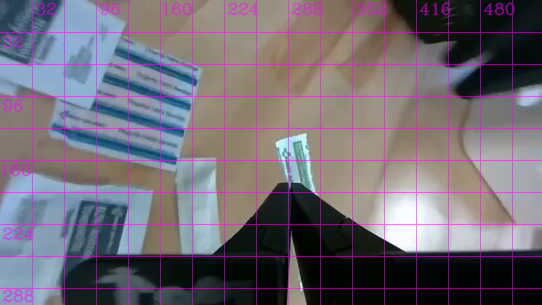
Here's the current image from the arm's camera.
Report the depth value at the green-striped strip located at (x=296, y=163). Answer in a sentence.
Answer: Looking through the camera, the green-striped strip located at (x=296, y=163) is about 4.3 in away.
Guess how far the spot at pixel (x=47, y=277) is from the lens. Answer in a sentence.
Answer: The distance from the camera to the spot at pixel (x=47, y=277) is 4.5 in.
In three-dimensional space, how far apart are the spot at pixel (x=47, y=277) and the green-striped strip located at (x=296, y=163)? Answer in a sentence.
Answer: The direct distance between the spot at pixel (x=47, y=277) and the green-striped strip located at (x=296, y=163) works out to 4.5 in.
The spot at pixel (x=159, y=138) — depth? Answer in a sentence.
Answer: Measured from the camera, the spot at pixel (x=159, y=138) is 5.8 in away.
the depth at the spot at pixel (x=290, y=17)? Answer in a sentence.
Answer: The spot at pixel (x=290, y=17) appears at a camera distance of 8.0 in.
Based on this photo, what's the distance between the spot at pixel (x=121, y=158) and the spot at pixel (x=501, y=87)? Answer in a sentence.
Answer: The estimated distance from the spot at pixel (x=501, y=87) to the spot at pixel (x=121, y=158) is 7.1 in.
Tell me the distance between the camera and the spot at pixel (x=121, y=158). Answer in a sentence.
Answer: The range from the camera to the spot at pixel (x=121, y=158) is 5.4 in.
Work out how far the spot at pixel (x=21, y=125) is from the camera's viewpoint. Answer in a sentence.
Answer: The image puts the spot at pixel (x=21, y=125) at a depth of 4.6 in.
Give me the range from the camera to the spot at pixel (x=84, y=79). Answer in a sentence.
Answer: The spot at pixel (x=84, y=79) has a depth from the camera of 5.2 in.
